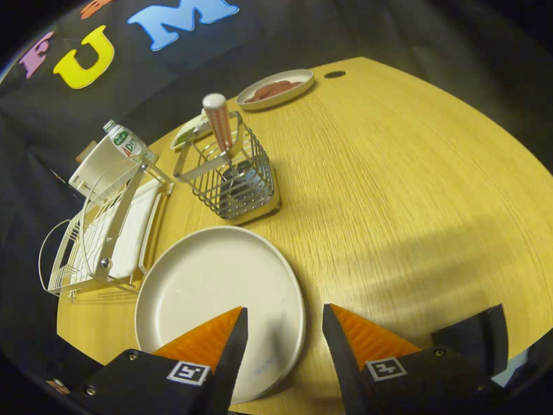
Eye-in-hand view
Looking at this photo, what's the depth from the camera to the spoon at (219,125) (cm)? 14.3
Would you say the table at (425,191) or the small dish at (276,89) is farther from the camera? small dish
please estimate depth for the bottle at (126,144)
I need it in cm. 47.4
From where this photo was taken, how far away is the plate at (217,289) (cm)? 20.5
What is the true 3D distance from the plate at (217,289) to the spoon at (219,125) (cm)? 16.9
